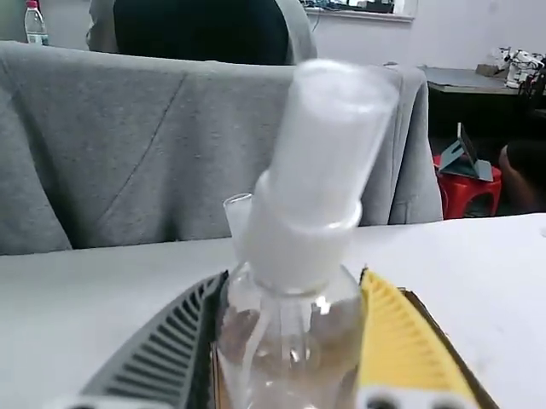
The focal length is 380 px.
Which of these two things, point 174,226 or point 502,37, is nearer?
point 174,226

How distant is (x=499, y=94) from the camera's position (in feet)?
5.569

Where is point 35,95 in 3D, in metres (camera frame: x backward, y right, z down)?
(-0.352, -0.218, -0.101)

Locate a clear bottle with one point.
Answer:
(285, 341)

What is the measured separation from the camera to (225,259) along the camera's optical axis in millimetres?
424

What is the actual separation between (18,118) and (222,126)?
0.189m

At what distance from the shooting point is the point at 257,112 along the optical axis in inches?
15.47

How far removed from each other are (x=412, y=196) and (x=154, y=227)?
32.5 centimetres

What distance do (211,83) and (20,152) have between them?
19.7 cm

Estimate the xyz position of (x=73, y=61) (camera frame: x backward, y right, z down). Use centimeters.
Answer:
(-34.4, -17.9, -12.9)

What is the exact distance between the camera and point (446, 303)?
1.242 ft

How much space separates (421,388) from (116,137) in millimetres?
370

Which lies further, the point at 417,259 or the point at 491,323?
the point at 417,259

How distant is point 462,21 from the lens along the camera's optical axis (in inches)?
83.38

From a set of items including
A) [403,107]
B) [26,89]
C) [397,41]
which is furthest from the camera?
[397,41]

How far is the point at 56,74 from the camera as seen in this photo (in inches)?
13.64

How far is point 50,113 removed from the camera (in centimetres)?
36.2

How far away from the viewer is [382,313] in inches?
3.87
